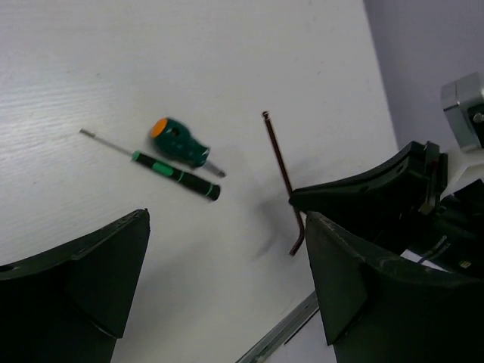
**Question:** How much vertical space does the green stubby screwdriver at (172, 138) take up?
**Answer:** 3.2 cm

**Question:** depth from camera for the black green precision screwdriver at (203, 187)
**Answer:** 31.4 cm

